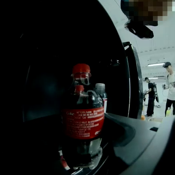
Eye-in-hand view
estimated 3D distance, the surface at (129, 92) to the surface at (86, 69): 20.7cm
foreground pick, the cola bottle at (83, 120) vs the surface at (130, 91): The cola bottle at (83, 120)
the surface at (102, 118) z distance from camera: 7.7cm
lens-to-surface at (129, 92) distance: 21.2cm
the surface at (28, 112)/the surface at (84, 111) farther from lens: The surface at (28, 112)
the surface at (88, 90) range from camera: 7.9cm
the surface at (86, 69) z distance from camera: 9.3cm
3D distance between the surface at (130, 91) and the cola bottle at (83, 120): 22.6cm
